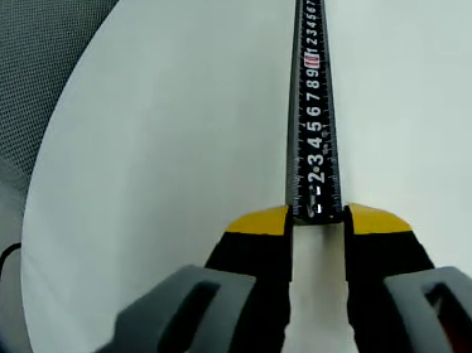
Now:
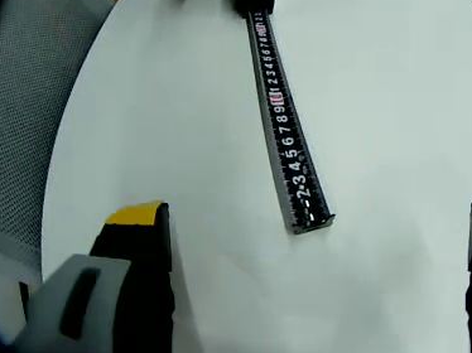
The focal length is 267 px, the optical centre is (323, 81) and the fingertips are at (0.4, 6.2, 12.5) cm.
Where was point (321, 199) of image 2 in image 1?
[336, 189]
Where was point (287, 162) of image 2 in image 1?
[306, 135]
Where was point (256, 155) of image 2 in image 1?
[275, 120]
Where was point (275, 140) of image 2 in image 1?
[299, 107]
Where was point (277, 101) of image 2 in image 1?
[311, 63]
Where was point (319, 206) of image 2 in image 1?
[332, 197]
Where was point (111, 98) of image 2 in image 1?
[139, 38]
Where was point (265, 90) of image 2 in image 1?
[301, 49]
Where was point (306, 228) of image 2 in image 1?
[307, 221]
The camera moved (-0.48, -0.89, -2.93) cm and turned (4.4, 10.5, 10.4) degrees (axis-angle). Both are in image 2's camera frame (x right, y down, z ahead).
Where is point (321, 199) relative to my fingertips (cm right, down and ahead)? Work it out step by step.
Match in image 1: (336, 189)
Lens distortion: too large to triangulate
Depth by eye: about 14.7 cm
Right of the camera: about -0.1 cm
Down from the camera: about 7.0 cm
From the fingertips = (right, down, depth) - fingertips = (-0.1, 7.0, 14.7) - (0.4, 6.2, 12.5) = (-0.5, 0.8, 2.2) cm
If I closed now, would that point be between the fingertips? no
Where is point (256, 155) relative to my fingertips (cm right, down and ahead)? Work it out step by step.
Match in image 1: (275, 120)
Lens distortion: too large to triangulate
Depth by eye: about 18.0 cm
Right of the camera: about -4.7 cm
Down from the camera: about 5.3 cm
From the fingertips = (right, down, depth) - fingertips = (-4.7, 5.3, 18.0) - (0.4, 6.2, 12.5) = (-5.1, -0.9, 5.5) cm
If I closed now, would that point be between the fingertips? no
